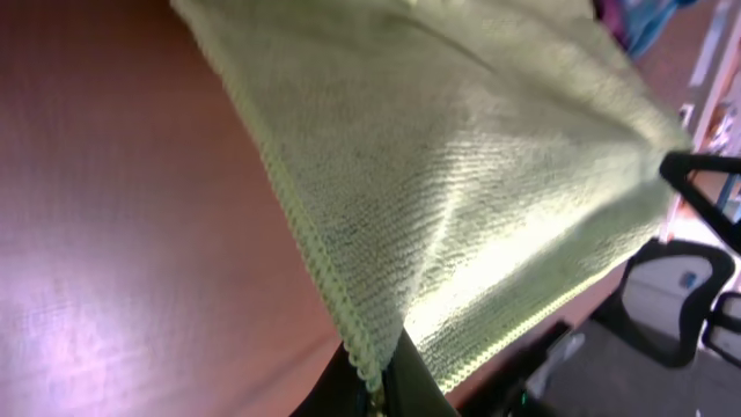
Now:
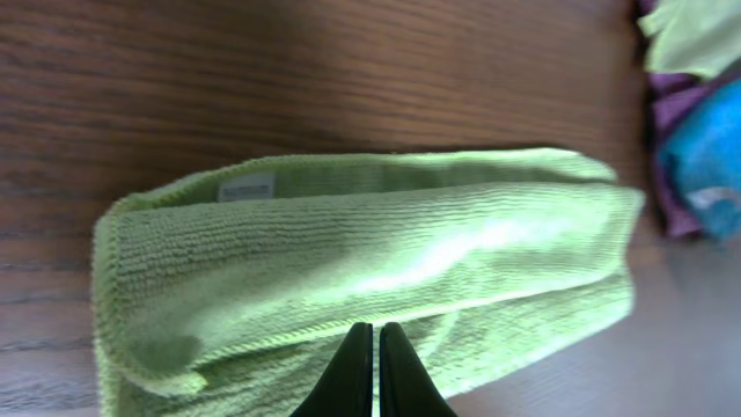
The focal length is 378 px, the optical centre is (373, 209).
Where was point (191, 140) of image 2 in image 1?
out of view
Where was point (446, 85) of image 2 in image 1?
out of view
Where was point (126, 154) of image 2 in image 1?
out of view
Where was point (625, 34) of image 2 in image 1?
out of view
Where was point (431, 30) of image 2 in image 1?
out of view
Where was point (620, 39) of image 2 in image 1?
out of view
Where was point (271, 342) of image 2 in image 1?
out of view
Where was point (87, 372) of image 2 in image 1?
out of view
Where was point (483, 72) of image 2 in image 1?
out of view
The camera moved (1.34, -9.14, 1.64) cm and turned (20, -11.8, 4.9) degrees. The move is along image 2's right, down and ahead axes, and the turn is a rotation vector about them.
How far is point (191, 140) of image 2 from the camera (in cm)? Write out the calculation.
Same point in image 1: out of view, so can't triangulate
Depth ≈ 13.5 cm
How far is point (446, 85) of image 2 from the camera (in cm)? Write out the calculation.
Same point in image 1: out of view, so can't triangulate
Depth ≈ 19.9 cm
